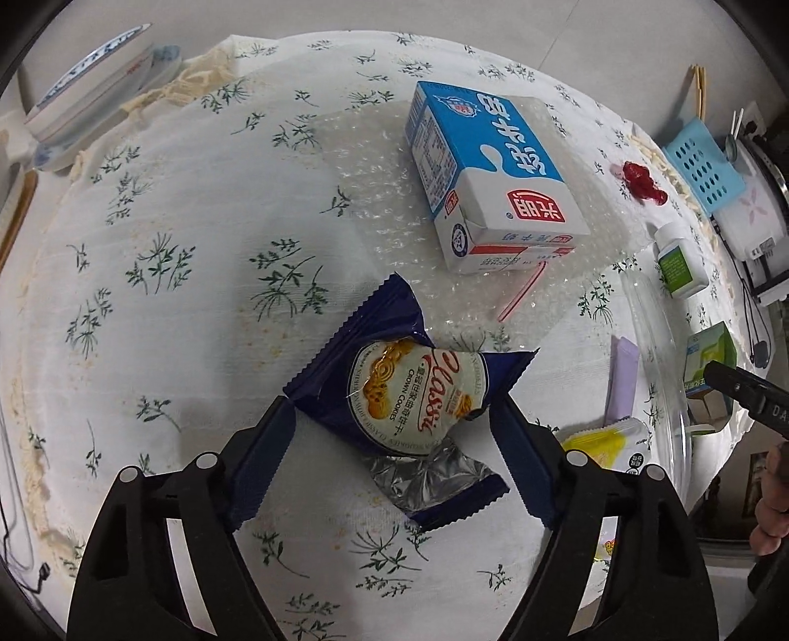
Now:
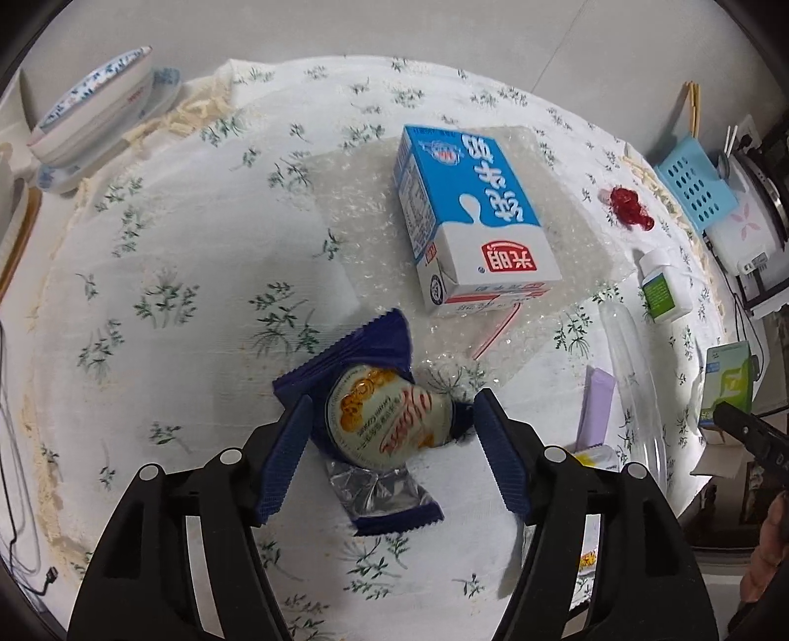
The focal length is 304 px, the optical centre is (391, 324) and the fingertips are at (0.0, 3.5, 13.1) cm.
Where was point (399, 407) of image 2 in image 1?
[425, 376]
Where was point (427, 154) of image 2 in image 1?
[443, 105]
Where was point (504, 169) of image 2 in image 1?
[521, 127]
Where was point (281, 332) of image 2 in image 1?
[285, 291]
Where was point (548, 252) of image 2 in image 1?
[574, 206]
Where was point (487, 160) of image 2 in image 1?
[504, 118]
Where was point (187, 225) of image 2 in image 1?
[185, 187]
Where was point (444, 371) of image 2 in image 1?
[467, 334]
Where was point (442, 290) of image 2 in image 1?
[467, 239]
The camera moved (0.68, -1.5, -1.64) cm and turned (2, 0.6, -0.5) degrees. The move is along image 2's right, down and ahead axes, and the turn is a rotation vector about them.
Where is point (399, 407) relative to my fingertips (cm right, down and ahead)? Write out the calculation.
Same point in image 1: (425, 376)
Lens distortion: small
Without the rotation = (425, 376) rotated by (-2, -0.6, 0.5) degrees = (421, 387)
Disparity in x = 421 - 399 = 22 px
Pixels from centre = 421 - 391 = 30 px
Depth = (focal length * move right - pixels from centre * move ahead) / disparity = (304 * 0.68 - 30 * (-1.64)) / 22 = (206.72 - (-49.2)) / 22 = 255.92 / 22 = 11.6 cm
Right of the camera = (x - centre x) * depth / focal length = (399 - 391) * 11.6 / 304 = 0.3 cm
Down from the camera = (y - centre y) * depth / focal length = (407 - 324) * 11.6 / 304 = 3.2 cm
Offset = (right, down, depth) - fingertips = (0.3, 3.2, 11.6) - (0.0, 3.5, 13.1) = (0.3, -0.3, -1.5) cm
If I closed now, would that point be between the fingertips? yes
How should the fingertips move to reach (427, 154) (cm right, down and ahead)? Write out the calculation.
Same point in image 1: (443, 105)
Lens distortion: too large to triangulate
Depth ~ 14.4 cm
Right of the camera ~ 1.9 cm
Down from the camera ~ -9.1 cm
Offset = (right, down, depth) - fingertips = (1.9, -9.1, 14.4) - (0.0, 3.5, 13.1) = (1.9, -12.6, 1.3) cm
If I closed now, would that point be between the fingertips? no
